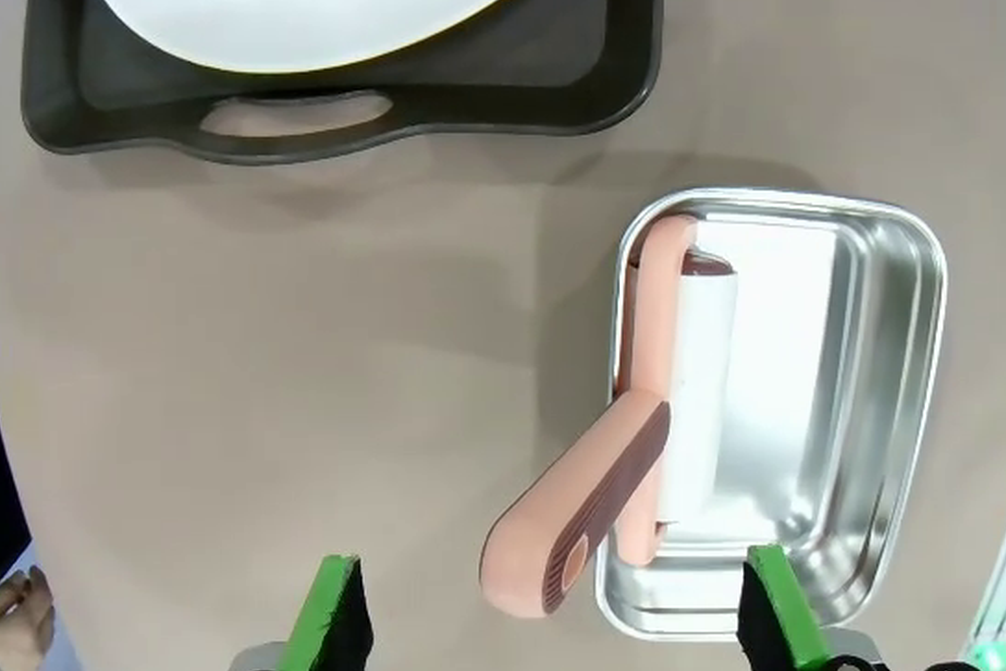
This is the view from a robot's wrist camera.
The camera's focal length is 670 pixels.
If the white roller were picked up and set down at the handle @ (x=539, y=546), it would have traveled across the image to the left.
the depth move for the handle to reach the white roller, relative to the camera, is farther
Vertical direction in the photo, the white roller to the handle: down.
